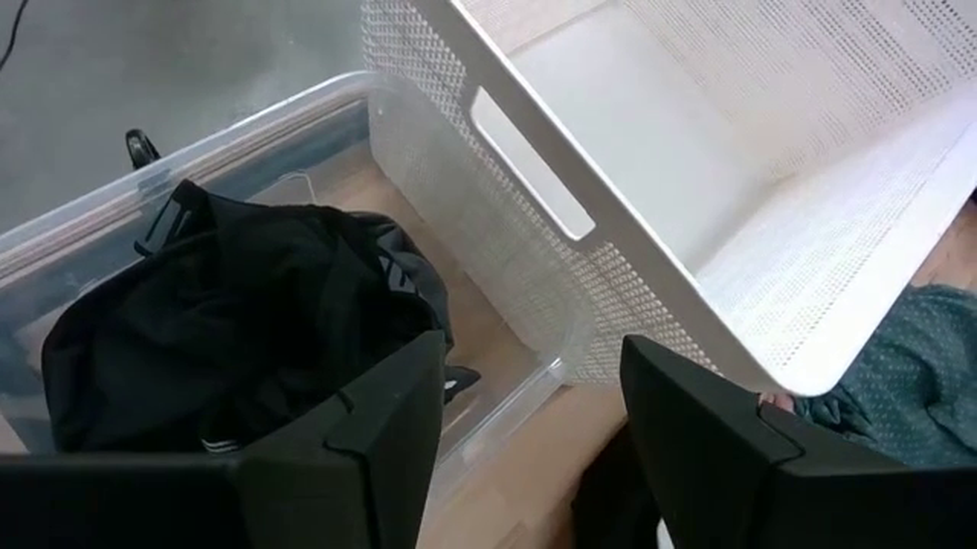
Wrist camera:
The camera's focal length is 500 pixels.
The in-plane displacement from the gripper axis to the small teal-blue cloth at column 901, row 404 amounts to 31.8 centimeters right and 17.4 centimeters down.
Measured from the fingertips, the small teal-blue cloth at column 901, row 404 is 43.5 centimeters away.
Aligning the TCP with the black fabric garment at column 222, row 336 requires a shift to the left.
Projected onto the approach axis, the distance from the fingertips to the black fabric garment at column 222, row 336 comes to 7.7 centimeters.
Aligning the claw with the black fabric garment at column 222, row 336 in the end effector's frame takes 11.7 centimeters left and 3.2 centimeters down.
